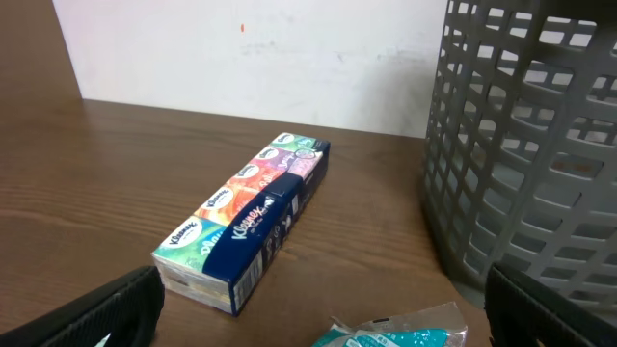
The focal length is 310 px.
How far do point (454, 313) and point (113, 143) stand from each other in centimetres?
53.4

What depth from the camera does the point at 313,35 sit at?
0.543m

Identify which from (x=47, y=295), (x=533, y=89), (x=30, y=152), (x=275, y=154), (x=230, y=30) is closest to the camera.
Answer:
(x=533, y=89)

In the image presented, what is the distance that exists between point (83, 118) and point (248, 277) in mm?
518

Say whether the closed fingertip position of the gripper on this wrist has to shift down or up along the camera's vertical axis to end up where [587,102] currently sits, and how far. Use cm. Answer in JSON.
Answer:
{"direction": "up", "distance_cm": 7.1}

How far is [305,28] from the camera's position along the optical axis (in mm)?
538

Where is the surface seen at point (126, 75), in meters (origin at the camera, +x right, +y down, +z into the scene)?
(-0.367, -0.197, 0.620)

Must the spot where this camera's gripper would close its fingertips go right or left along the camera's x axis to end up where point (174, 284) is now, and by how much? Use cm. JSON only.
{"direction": "left", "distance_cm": 3.9}

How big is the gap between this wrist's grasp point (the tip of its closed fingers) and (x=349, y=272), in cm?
23.2

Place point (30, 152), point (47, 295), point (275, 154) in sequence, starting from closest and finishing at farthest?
1. point (47, 295)
2. point (275, 154)
3. point (30, 152)

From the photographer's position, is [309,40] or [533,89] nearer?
[533,89]

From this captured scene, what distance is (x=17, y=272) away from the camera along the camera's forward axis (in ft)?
0.933

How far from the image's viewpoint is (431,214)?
0.366 metres

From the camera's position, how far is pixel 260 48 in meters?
0.565

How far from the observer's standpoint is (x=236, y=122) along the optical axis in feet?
1.997

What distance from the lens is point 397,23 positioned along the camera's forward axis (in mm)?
517

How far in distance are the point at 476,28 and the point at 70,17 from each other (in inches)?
27.14

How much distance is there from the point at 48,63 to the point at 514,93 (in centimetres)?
73.6

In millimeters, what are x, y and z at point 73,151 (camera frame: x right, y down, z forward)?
(-360, -34, 472)

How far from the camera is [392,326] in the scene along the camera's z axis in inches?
7.71

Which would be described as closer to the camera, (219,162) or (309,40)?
(219,162)

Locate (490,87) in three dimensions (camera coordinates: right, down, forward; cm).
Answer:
(12.8, -6.2, 22.1)

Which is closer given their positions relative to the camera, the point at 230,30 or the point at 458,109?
the point at 458,109

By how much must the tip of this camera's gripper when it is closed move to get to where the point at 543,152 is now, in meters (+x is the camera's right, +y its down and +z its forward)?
(0.142, -0.047, 0.092)

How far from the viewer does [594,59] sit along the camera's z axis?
0.151 m

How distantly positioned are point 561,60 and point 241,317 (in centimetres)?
28.2

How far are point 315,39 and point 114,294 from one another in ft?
1.788
